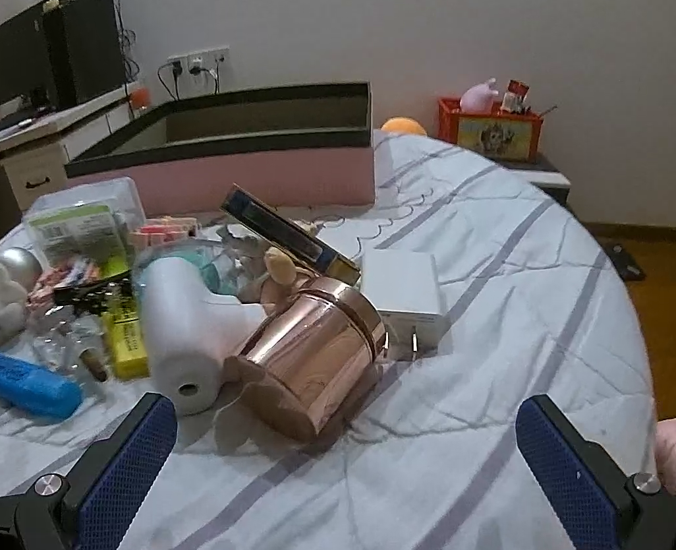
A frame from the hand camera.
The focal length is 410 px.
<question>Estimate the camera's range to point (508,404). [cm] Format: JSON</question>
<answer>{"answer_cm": 14.8}</answer>
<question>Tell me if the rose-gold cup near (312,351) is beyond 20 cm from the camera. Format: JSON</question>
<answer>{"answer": false}</answer>
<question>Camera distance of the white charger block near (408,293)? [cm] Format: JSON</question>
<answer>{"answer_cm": 18.4}</answer>
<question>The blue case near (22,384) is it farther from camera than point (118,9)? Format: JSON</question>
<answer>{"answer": false}</answer>
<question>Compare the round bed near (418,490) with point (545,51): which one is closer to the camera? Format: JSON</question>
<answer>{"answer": "round bed near (418,490)"}</answer>
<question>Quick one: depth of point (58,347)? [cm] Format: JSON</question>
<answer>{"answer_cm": 17.5}</answer>
